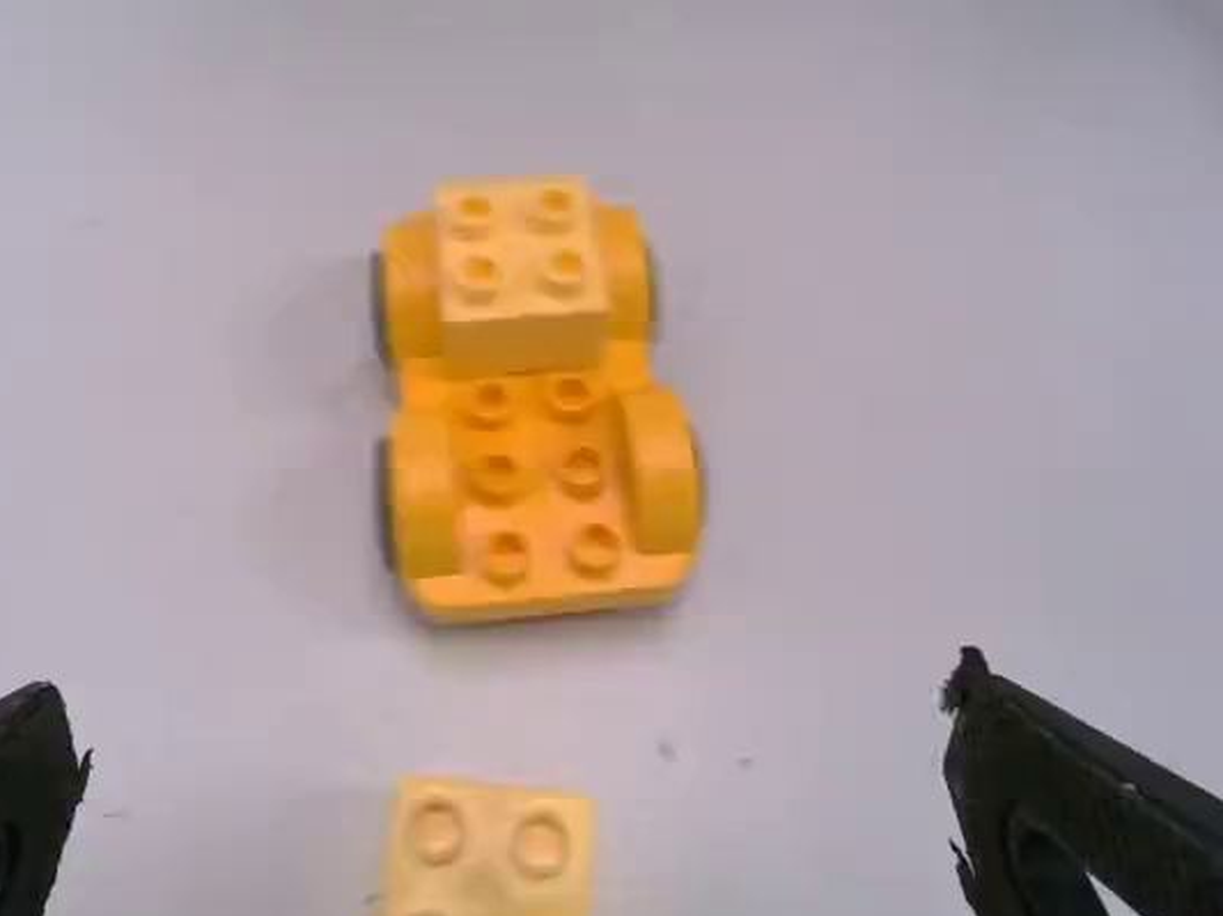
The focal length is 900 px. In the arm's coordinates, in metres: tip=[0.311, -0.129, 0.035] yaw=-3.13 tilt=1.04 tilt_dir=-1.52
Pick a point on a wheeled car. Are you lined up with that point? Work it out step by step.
Wheeled car: pixel (535, 398)
Where the gripper would land if lowered vertically: (538, 807)
Gap right in the picture: about 0.001 m
Gap up in the picture: about 0.075 m
Picture right, in the arm's axes = (cos(yaw), sin(yaw)) = (cos(-3.13), sin(-3.13)) = (-1.000, -0.012)
Picture up, in the arm's axes = (-sin(yaw), cos(yaw)) = (0.012, -1.000)
Move = gap right * picture right + gap up * picture up = 0.001 * (-1.000, -0.012) + 0.075 * (0.012, -1.000) = (0.000, -0.075) m
Goal = tip + move = (0.311, -0.129) + (0.000, -0.075) = (0.311, -0.204) m
Length of the move = sqrt(0.000^2 + (-0.075)^2) = 0.075 m
Lined up (within 0.02 m)? 0.075 >= 0.02, so no
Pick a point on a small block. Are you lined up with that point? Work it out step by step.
Small block: pixel (489, 866)
Where the gripper would land if lowered vertically: (538, 807)
Gap right in the picture: about -0.007 m
Gap up in the picture: about -0.008 m
Picture right, in the arm's axes = (cos(yaw), sin(yaw)) = (cos(-3.13), sin(-3.13)) = (-1.000, -0.012)
Picture up, in the arm's axes = (-sin(yaw), cos(yaw)) = (0.012, -1.000)
Move = gap right * picture right + gap up * picture up = -0.007 * (-1.000, -0.012) + (-0.008) * (0.012, -1.000) = (0.007, 0.008) m
Goal = tip + move = (0.311, -0.129) + (0.007, 0.008) = (0.318, -0.121) m
Length of the move = sqrt(0.007^2 + 0.008^2) = 0.011 m
Lined up (within 0.02 m)? 0.011 < 0.02, so yes
